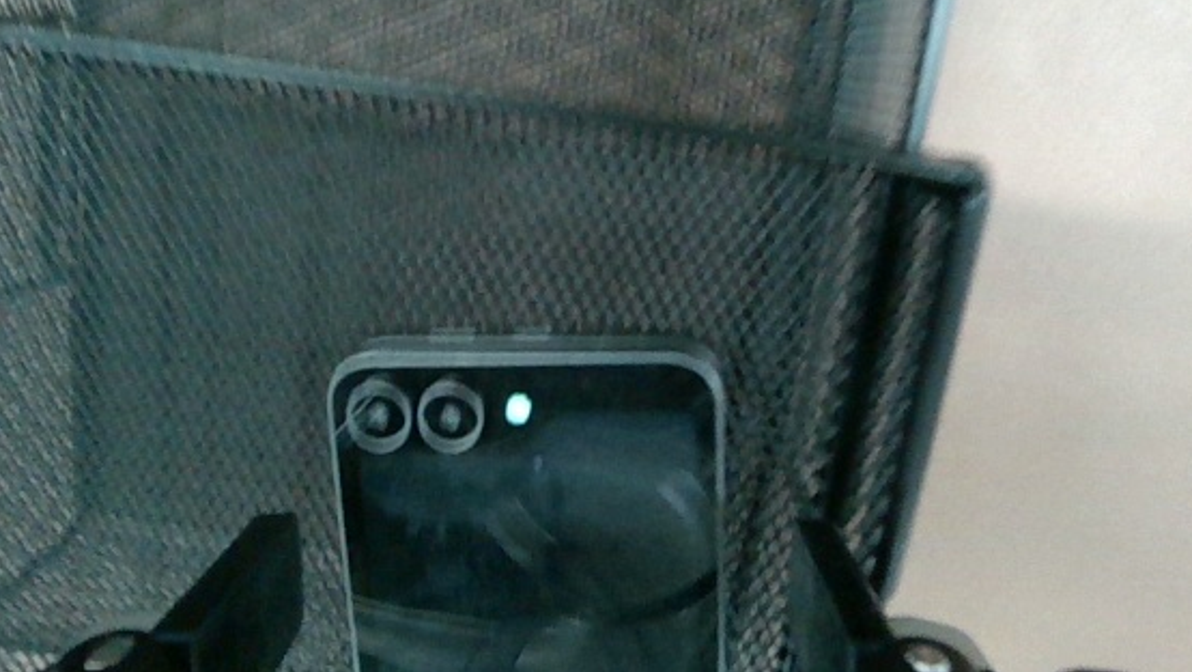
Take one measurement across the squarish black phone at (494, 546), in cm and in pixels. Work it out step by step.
Actual size: about 7.1 cm
Edge pixels: (347, 549), (722, 543)
Size in pixels = sqrt((722 - 347)^2 + (549 - 543)^2) = 375 px
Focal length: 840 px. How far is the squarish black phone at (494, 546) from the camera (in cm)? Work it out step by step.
Distance = focal length * actual size / size in pixels = 840 * 7.1 / 375 = 15.9 cm
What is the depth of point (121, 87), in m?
0.276
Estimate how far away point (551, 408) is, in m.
0.151
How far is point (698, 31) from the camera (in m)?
0.271
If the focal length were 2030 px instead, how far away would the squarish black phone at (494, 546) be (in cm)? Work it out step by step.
Distance = focal length * actual size / size in pixels = 2030 * 7.1 / 375 = 38.4 cm
